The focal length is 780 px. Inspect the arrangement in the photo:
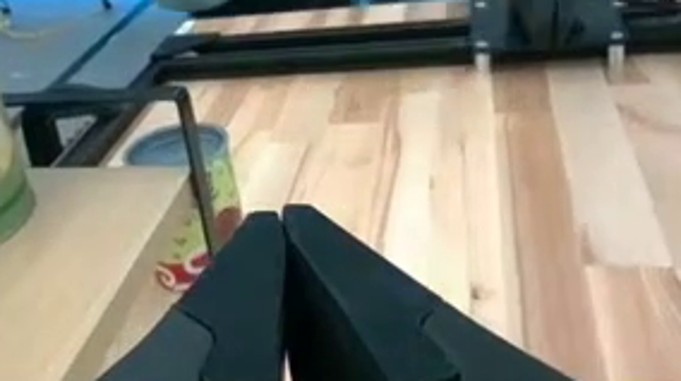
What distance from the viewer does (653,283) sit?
1.473 feet

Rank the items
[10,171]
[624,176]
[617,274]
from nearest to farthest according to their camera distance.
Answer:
[10,171]
[617,274]
[624,176]

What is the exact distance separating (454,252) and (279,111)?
0.255 m

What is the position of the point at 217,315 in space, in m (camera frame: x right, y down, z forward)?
(-0.012, 0.012, 0.073)

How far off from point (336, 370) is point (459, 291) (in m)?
0.385

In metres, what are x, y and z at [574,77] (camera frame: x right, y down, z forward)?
(0.190, -0.095, 0.679)

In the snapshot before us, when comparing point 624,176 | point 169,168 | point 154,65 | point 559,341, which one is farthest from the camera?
point 154,65

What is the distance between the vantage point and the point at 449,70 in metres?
0.718

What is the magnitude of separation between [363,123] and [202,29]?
0.315 meters

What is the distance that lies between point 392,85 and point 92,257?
1.598 feet

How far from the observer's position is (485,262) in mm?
476

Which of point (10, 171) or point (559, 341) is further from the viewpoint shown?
point (559, 341)

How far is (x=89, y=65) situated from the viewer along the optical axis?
3.283 metres

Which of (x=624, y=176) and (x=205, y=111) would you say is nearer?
(x=624, y=176)

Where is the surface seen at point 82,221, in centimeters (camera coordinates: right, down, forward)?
(-9.2, 1.2, 27.0)

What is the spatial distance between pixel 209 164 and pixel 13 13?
4.171 metres

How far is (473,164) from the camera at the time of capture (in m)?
0.575

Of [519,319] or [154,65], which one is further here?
[154,65]

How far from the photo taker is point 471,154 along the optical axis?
23.07 inches

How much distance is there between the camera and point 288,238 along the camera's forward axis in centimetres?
9.5

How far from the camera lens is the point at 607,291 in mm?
448

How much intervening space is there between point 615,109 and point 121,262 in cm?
47.5

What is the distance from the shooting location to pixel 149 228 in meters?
0.263
